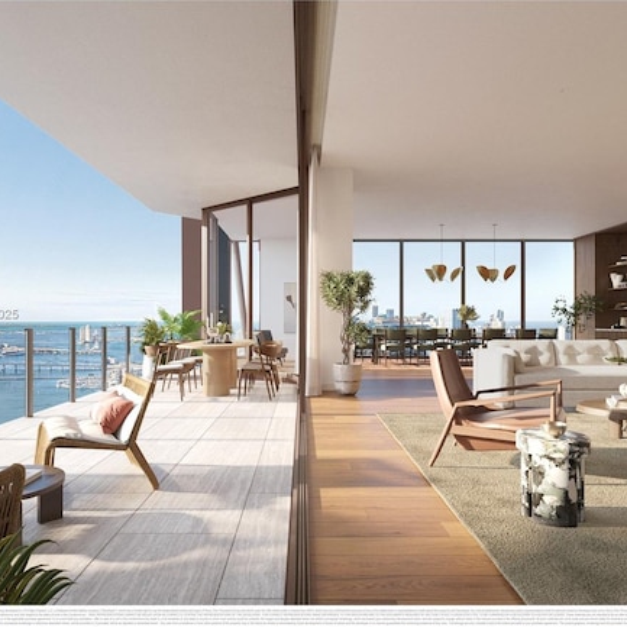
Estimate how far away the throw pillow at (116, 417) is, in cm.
374.7
